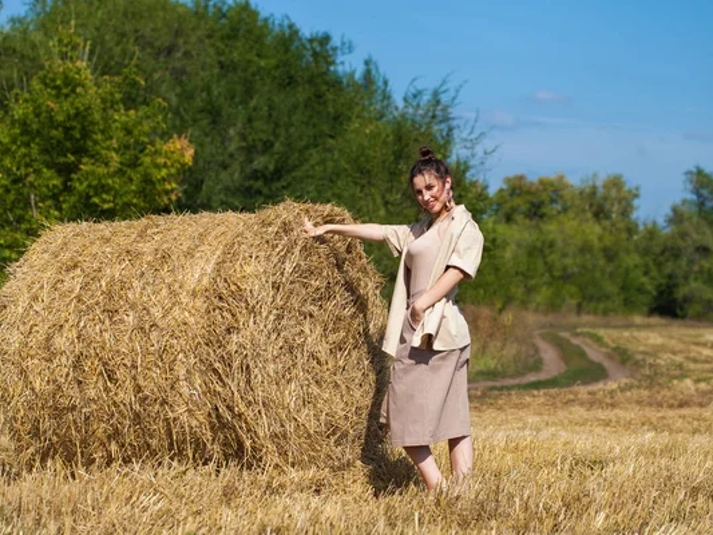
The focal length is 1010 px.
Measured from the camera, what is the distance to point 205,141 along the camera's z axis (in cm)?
3528

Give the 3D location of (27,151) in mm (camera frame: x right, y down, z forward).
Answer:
(-6853, -2410, 21045)

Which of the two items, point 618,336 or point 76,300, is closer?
point 76,300

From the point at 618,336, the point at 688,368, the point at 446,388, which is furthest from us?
the point at 618,336

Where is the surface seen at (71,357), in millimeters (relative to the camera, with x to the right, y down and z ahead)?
(-1866, 591, 6619)

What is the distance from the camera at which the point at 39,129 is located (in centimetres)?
2145

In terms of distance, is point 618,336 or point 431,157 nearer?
point 431,157

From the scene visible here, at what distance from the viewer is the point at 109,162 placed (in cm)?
2176

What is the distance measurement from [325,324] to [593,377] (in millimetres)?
15896

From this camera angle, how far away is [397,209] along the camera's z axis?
24.1m

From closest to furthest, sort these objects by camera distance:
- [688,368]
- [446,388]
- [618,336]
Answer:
1. [446,388]
2. [688,368]
3. [618,336]

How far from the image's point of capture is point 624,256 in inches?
3060

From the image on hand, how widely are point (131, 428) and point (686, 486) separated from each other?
3682 mm

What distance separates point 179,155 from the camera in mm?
26998

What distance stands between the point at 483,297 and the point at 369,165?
9975mm

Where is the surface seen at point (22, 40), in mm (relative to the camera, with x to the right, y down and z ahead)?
(-11586, -7856, 35010)

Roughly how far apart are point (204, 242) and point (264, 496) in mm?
1779

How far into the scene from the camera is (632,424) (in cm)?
1251

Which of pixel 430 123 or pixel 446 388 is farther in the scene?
pixel 430 123

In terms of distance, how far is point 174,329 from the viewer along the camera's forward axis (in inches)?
253

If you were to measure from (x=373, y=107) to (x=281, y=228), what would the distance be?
33985 millimetres

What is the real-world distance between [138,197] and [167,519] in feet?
60.4

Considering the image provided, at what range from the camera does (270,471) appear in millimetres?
6324
